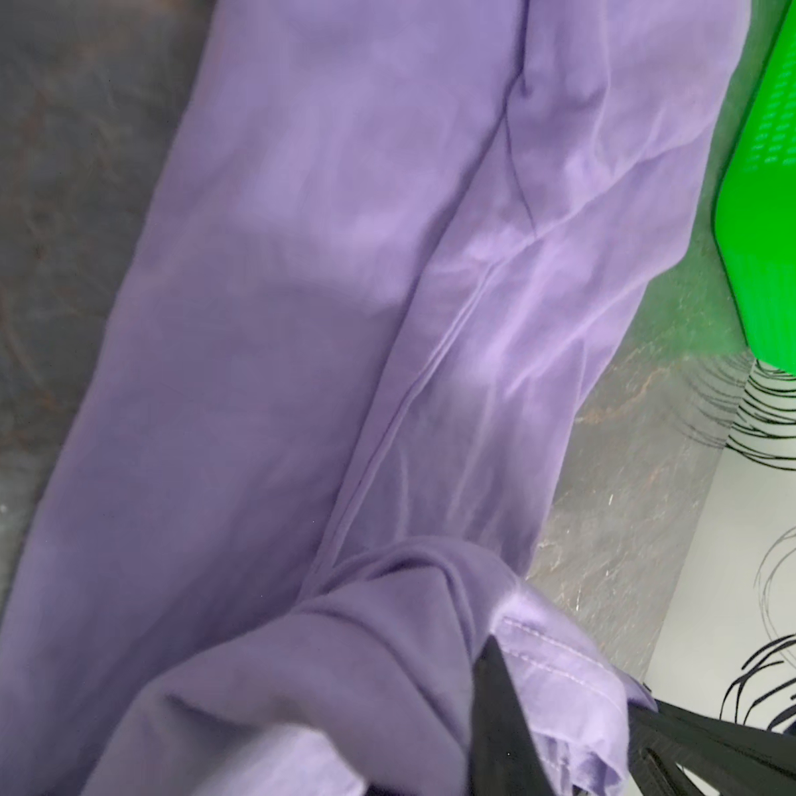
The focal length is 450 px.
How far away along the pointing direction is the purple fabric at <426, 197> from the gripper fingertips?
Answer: About 3.1in, forward only.
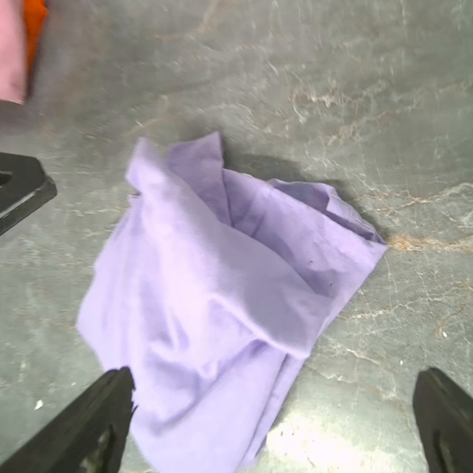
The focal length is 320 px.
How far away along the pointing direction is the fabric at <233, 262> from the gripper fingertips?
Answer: About 4.1in, forward only.
